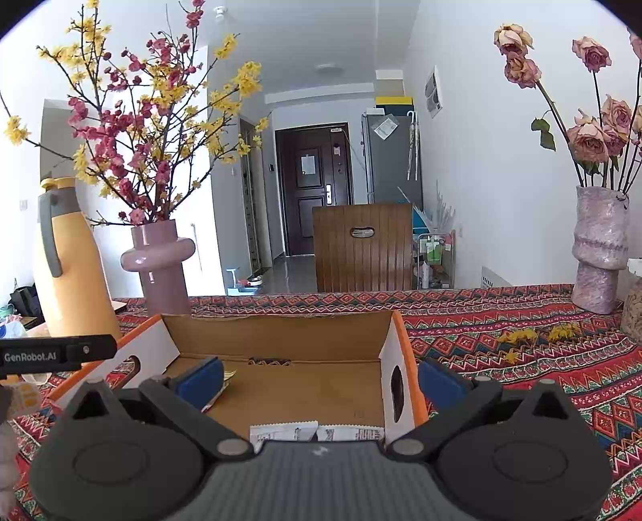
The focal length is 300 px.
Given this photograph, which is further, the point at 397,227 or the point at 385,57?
the point at 385,57

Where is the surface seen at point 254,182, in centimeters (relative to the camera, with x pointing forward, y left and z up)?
(373.5, 90.4, 142.9)

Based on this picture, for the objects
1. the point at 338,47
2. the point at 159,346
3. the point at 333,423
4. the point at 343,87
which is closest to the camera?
the point at 333,423

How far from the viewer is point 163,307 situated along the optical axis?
1.619 feet

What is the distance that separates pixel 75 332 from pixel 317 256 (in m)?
0.929

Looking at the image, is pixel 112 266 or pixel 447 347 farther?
pixel 112 266

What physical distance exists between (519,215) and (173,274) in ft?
3.843

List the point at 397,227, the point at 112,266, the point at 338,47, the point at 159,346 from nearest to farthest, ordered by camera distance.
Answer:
1. the point at 159,346
2. the point at 397,227
3. the point at 338,47
4. the point at 112,266

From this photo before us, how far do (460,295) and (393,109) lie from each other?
111.25 inches

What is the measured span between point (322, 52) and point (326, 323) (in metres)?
3.568

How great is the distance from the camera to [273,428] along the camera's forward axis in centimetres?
25.1

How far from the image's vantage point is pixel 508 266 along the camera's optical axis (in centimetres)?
109.5

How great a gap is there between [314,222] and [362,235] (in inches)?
7.82

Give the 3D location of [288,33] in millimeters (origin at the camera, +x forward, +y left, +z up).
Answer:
(2169, 336, 2577)

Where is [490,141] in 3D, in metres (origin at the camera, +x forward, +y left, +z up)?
(1.099, -0.781, 0.685)

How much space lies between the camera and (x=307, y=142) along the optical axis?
14.282ft

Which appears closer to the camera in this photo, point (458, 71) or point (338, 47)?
point (458, 71)

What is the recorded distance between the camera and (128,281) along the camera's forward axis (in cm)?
301.9

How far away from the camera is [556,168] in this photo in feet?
2.130

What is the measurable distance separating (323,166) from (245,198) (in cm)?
165.7

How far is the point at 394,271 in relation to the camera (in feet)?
3.753

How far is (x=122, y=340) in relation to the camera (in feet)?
0.991

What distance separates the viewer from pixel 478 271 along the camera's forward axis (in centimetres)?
144.5
